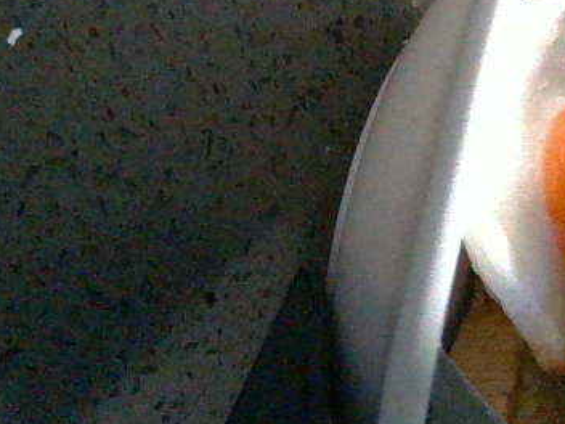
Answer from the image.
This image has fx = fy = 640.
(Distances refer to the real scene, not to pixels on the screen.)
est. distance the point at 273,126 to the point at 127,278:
3.7 cm
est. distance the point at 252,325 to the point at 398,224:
4.8 cm
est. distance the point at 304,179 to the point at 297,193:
0.3 cm
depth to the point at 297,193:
11.7 cm
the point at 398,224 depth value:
7.3 cm
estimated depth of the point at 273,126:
11.1 cm
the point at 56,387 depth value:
8.6 cm
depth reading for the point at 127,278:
9.2 cm
